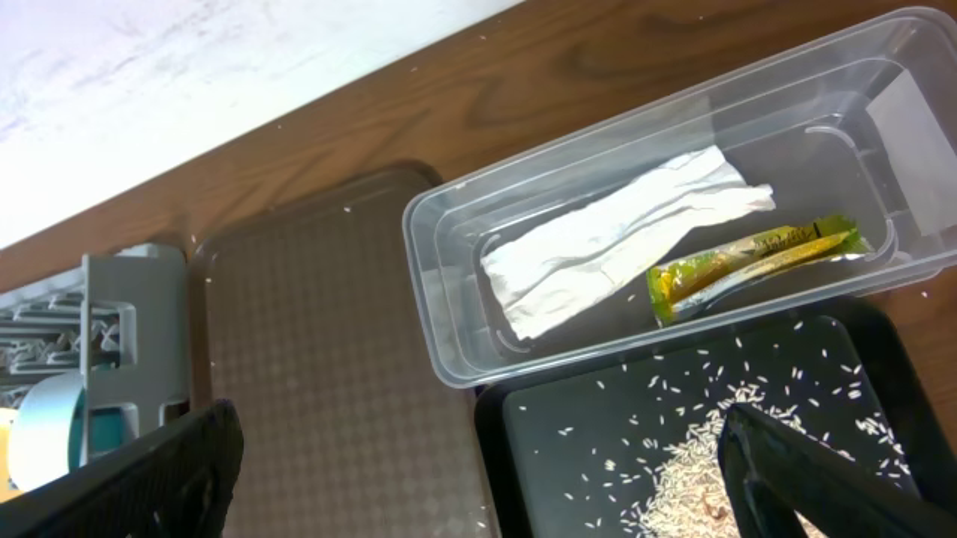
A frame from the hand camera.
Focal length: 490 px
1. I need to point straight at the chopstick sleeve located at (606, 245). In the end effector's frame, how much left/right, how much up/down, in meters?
Right: 0.098 meters, down: 0.067 meters
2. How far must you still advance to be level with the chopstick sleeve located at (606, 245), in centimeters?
Around 27.0 centimeters
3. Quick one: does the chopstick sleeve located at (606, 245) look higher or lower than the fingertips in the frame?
Higher
